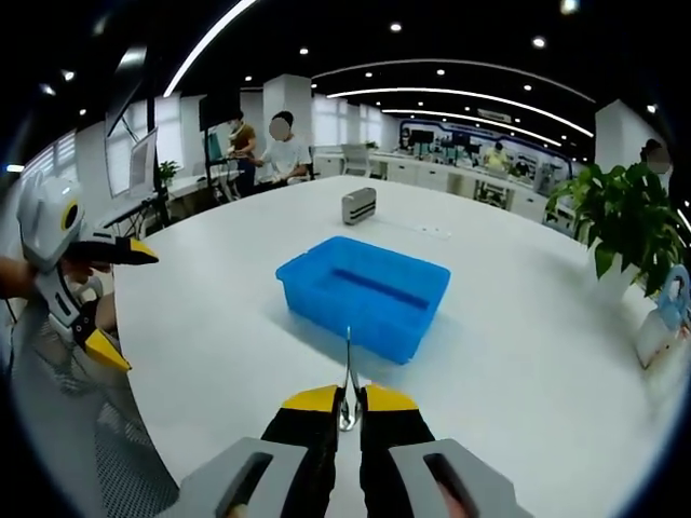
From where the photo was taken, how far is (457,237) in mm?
477

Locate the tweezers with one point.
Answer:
(349,371)

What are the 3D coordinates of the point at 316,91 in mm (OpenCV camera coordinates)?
(-686, -3953, 3743)

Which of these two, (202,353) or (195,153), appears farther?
(195,153)

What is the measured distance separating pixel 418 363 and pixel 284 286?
0.164 meters

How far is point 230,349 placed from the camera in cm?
21.3

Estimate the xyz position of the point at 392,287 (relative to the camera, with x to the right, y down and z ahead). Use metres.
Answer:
(0.058, 0.019, 0.299)

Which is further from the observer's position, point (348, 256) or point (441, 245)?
point (441, 245)

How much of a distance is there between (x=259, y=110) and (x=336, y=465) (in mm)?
4911

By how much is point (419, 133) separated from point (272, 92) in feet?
9.661

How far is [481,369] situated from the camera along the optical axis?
0.195 meters

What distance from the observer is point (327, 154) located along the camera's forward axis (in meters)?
2.843

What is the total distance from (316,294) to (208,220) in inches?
21.79

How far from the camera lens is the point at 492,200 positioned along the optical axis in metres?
3.517

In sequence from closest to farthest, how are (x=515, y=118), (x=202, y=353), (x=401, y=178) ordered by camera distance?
(x=202, y=353) → (x=401, y=178) → (x=515, y=118)

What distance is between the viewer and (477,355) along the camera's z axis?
21.1 cm

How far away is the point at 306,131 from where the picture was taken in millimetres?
3206

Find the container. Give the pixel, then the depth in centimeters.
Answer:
(362, 290), 30.2 centimeters

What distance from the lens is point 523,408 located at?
5.74 inches
